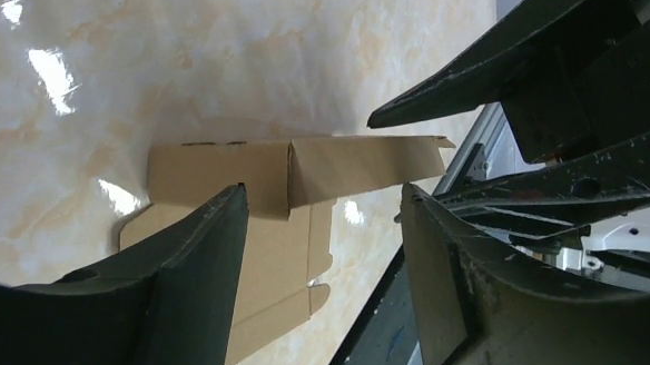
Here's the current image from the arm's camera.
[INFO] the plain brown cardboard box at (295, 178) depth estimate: 15 cm
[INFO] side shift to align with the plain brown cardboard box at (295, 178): left: 1 cm
